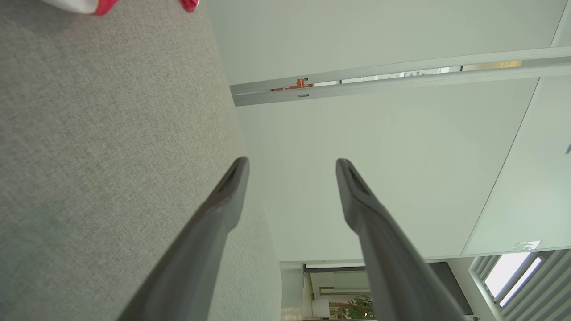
Report the depth value at the spot at [426, 152].
1) 148.5 cm
2) 80.3 cm
2
What distance separates the spot at [295, 232] from the camera?
1) 109.7 cm
2) 66.5 cm
1
How much distance separates the camera from the spot at [390, 179]?
1) 170.7 cm
2) 331.4 cm
3) 87.9 cm
3
Give me the depth of the spot at [97, 144].
1) 14.1 cm
2) 4.2 cm
3) 7.7 cm
4) 25.8 cm
1
So how far away from us is the spot at [229, 269] in this picture?
1) 31.1 cm
2) 7.1 cm
3) 3.4 cm
4) 14.9 cm
1
Which of the spot at [257, 205] or the spot at [241, 242] is the shorter distance from the camera?
1) the spot at [241, 242]
2) the spot at [257, 205]
1
Between the spot at [257, 205] and the spot at [295, 232], what's the distance?
1) 101.3 cm
2) 66.7 cm
2
